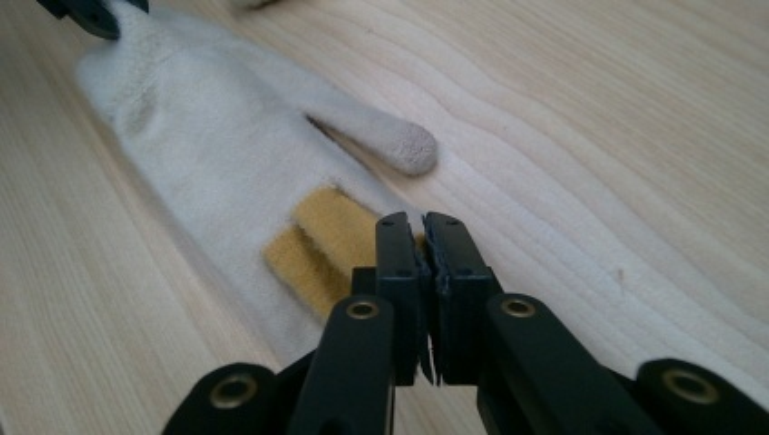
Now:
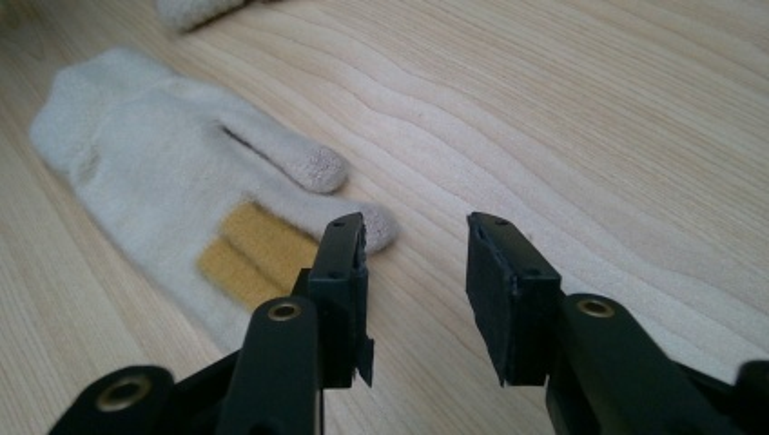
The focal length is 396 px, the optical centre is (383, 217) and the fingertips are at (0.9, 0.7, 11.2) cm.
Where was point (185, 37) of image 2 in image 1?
[251, 14]
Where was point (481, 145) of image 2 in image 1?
[571, 169]
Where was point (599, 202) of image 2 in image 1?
[695, 242]
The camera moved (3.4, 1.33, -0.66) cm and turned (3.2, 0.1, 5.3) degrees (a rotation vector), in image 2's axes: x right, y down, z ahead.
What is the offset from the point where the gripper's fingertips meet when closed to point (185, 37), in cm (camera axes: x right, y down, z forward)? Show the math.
Same point in image 1: (251, 14)
Lens distortion: small
Corrected for the turn = (251, 14) rotated by (-3.2, -0.1, -5.3) degrees = (237, 54)
Parallax in x = 237 - 185 = 52 px
Pixels from centre = 237 - 383 = -146 px
Depth = (focal length · move right - pixels from centre · move ahead) / parallax = (396 · 3.4 - (-146) · (-0.66)) / 52 = (1346.4 - 96.36) / 52 = 1250.04 / 52 = 24.0 cm
Right of the camera = (x - centre x) · depth / focal length = (185 - 383) · 24.0 / 396 = -12.0 cm
Down from the camera = (y - centre y) · depth / focal length = (37 - 217) · 24.0 / 396 = -10.9 cm
Offset = (right, down, depth) - fingertips = (-12.0, -10.9, 24.0) - (0.9, 0.7, 11.2) = (-12.9, -11.6, 12.8) cm
Between the fingers? no
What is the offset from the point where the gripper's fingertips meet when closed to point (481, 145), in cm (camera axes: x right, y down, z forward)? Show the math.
Same point in image 1: (571, 169)
Lens distortion: small
Corrected for the turn = (571, 169) rotated by (-3.2, -0.1, -5.3) degrees = (565, 174)
Parallax in x = 565 - 481 = 84 px
Pixels from centre = 565 - 383 = 182 px
Depth = (focal length · move right - pixels from centre · move ahead) / parallax = (396 · 3.4 - 182 · (-0.66)) / 84 = (1346.4 - (-120.12)) / 84 = 1466.52 / 84 = 17.5 cm
Right of the camera = (x - centre x) · depth / focal length = (481 - 383) · 17.5 / 396 = 4.3 cm
Down from the camera = (y - centre y) · depth / focal length = (145 - 217) · 17.5 / 396 = -3.2 cm
Offset = (right, down, depth) - fingertips = (4.3, -3.2, 17.5) - (0.9, 0.7, 11.2) = (3.4, -3.9, 6.3) cm
Between the fingers? no
